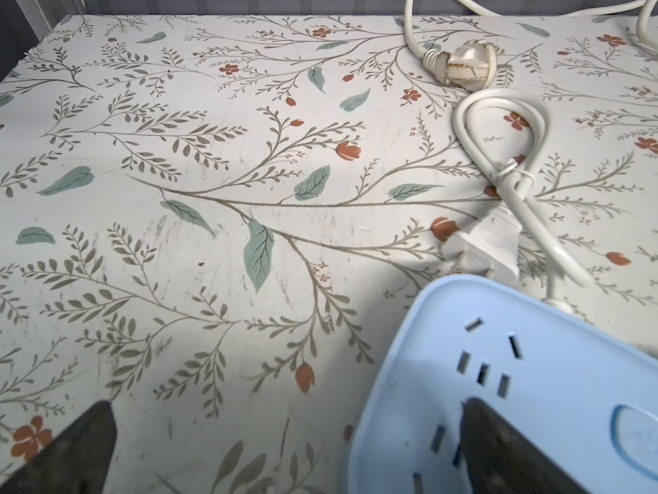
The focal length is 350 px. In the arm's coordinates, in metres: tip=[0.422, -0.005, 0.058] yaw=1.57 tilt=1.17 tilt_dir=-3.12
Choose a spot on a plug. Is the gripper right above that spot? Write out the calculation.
Plug: at (480, 248)
Spot straight below the gripper: (291, 452)
Gap right in the image ≈ 0.087 m
Gap up in the image ≈ 0.069 m
Image right, in the arm's axes = (cos(yaw), sin(yaw)) = (cos(1.57), sin(1.57)) = (0.001, 1.000)
Image up, in the arm's axes = (-sin(yaw), cos(yaw)) = (-1.000, 0.001)
Move = gap right × image right + gap up × image up = 0.087 × (0.001, 1.000) + 0.069 × (-1.000, 0.001) = (-0.069, 0.087) m
Target = tip + move = (0.422, -0.005) + (-0.069, 0.087) = (0.353, 0.082) m
Length of the move = √((-0.069)² + 0.087²) = 0.111 m
Lined up (within 0.02 m)? 0.111 ≥ 0.02, so no
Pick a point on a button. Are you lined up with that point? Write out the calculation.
Button: at (645, 441)
Spot straight below the gripper: (291, 452)
Gap right in the image ≈ 0.104 m
Gap up in the image ≈ -0.004 m
Image right, in the arm's axes = (cos(yaw), sin(yaw)) = (cos(1.57), sin(1.57)) = (0.001, 1.000)
Image up, in the arm's axes = (-sin(yaw), cos(yaw)) = (-1.000, 0.001)
Move = gap right × image right + gap up × image up = 0.104 × (0.001, 1.000) + (-0.004) × (-1.000, 0.001) = (0.004, 0.104) m
Target = tip + move = (0.422, -0.005) + (0.004, 0.104) = (0.426, 0.099) m
Length of the move = √(0.004² + 0.104²) = 0.104 m
Lined up (within 0.02 m)? 0.104 ≥ 0.02, so no
